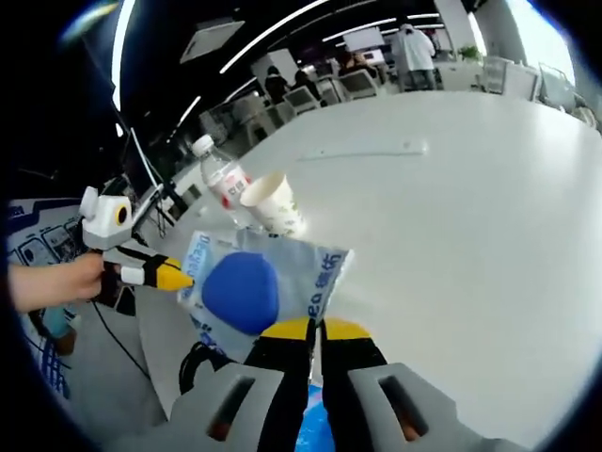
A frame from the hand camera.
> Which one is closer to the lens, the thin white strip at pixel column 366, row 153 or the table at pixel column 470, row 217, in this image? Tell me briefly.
The table.
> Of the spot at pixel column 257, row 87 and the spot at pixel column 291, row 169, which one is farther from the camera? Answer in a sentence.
The spot at pixel column 257, row 87 sits farther back.
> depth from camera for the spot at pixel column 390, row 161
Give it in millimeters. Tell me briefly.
310 mm.
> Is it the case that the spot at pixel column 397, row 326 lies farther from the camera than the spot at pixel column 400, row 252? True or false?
False.
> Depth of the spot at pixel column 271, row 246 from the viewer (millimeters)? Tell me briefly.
Around 186 mm.
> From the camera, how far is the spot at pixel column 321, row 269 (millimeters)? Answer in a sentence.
I'd say 149 mm.
